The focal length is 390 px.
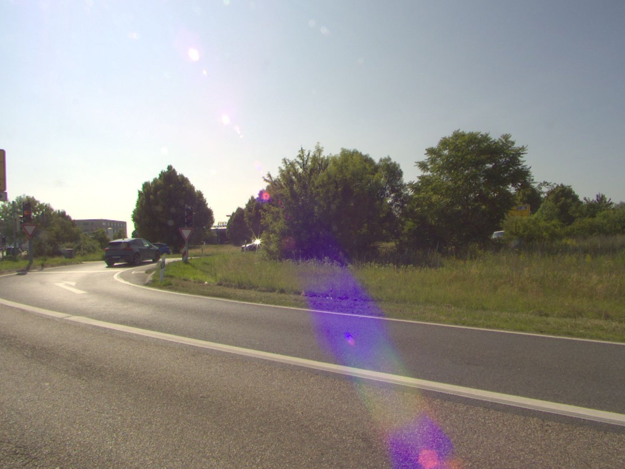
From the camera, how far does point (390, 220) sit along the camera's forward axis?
28873 mm

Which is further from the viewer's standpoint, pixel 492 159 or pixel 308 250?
pixel 492 159

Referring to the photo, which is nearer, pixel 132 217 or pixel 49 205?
pixel 132 217

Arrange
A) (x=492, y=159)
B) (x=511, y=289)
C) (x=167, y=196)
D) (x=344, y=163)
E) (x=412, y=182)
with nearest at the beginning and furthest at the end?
1. (x=511, y=289)
2. (x=344, y=163)
3. (x=492, y=159)
4. (x=412, y=182)
5. (x=167, y=196)

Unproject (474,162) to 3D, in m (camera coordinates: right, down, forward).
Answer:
(11.94, -5.09, 29.33)

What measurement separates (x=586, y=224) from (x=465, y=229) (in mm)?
27465

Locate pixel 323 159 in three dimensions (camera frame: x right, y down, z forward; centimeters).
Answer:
(73, -476, 2616)

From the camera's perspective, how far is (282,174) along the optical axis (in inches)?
972

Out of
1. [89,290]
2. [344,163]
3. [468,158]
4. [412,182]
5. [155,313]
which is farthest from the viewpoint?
[412,182]

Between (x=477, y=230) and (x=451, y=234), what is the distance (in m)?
2.38

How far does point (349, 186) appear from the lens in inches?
970

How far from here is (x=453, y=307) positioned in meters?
9.51

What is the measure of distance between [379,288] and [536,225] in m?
33.1

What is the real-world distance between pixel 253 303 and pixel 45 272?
47.3ft

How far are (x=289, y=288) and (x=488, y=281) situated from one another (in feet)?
19.9

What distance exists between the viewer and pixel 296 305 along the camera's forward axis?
9.64m

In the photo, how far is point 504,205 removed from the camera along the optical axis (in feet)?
96.5

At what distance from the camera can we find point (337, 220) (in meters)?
23.6

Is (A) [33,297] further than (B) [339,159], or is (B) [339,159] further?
(B) [339,159]

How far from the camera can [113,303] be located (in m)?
9.79

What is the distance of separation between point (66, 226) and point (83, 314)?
7166 cm

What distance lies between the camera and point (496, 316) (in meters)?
8.49

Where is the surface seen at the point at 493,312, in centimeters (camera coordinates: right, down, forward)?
(410, 170, 895)
